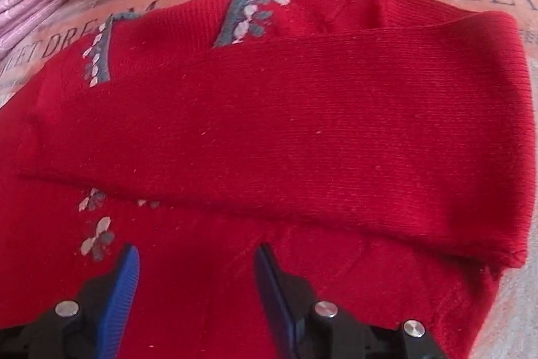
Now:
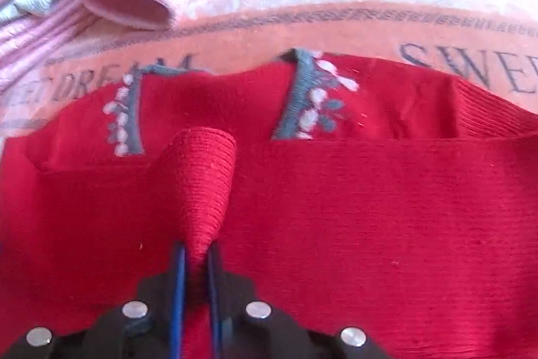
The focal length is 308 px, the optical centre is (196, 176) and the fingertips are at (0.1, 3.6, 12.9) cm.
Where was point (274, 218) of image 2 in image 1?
[205, 107]
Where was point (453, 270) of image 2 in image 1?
[385, 142]
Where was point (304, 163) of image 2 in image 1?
[232, 60]
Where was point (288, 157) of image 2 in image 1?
[218, 58]
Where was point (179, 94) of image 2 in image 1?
[141, 29]
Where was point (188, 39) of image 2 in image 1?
out of view
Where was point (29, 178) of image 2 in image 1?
[19, 121]
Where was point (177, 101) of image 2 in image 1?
[139, 35]
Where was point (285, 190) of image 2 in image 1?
[215, 84]
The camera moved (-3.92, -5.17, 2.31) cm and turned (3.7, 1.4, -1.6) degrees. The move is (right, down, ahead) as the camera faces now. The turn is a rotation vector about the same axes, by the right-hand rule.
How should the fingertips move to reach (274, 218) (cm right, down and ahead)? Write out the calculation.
Same point in image 1: (205, 107)
Lens distortion: small
Corrected for the turn = (205, 107) rotated by (-3.7, -1.4, 1.6) degrees = (199, 128)
Disparity in y = 128 − 218 = -90 px
Pixels from centre = 128 − 176 = -48 px
Depth = (focal length × move down − pixels from centre × move ahead) / disparity = (308 × (-5.17) − (-48) × 2.31) / (-90) = (-1592.36 − (-110.88)) / (-90) = -1481.48 / (-90) = 16.5 cm
Right of the camera = (x − centre x) × depth / focal length = (274 − 196) × 16.5 / 308 = 4.2 cm
Down from the camera = (y − centre y) × depth / focal length = (218 − 176) × 16.5 / 308 = 2.2 cm
Offset = (right, down, depth) − fingertips = (4.2, 2.2, 16.5) − (0.1, 3.6, 12.9) = (4.1, -1.4, 3.6) cm
Between the fingers? no
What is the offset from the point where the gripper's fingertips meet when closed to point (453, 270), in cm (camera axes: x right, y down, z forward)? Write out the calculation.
Same point in image 1: (385, 142)
Lens distortion: too large to triangulate
Depth by eye ≈ 10.7 cm
Right of the camera ≈ 12.7 cm
Down from the camera ≈ 4.7 cm
Offset = (right, down, depth) − fingertips = (12.7, 4.7, 10.7) − (0.1, 3.6, 12.9) = (12.6, 1.1, -2.2) cm
Between the fingers? no
